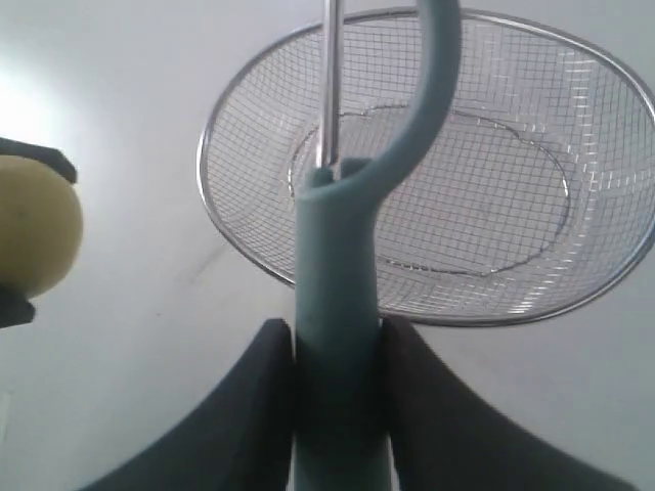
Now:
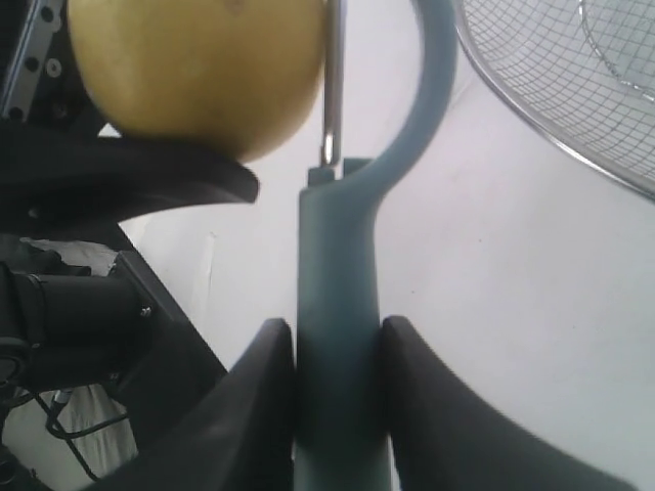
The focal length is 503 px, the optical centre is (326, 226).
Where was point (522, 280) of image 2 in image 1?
hidden
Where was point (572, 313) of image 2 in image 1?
hidden
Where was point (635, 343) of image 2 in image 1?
hidden
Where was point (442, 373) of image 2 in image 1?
on the gripper
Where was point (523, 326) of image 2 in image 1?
hidden
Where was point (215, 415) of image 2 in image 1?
on the gripper
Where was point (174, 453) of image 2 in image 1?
on the gripper
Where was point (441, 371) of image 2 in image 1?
on the gripper
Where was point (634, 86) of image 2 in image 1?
hidden
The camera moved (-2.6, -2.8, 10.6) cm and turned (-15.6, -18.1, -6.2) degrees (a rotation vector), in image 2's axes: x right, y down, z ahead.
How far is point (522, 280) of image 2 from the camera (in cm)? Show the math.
Same point in image 1: hidden, so can't triangulate
Depth by eye ≈ 26.1 cm
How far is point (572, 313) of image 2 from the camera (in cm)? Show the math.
Same point in image 1: hidden, so can't triangulate
Depth by eye ≈ 24.6 cm
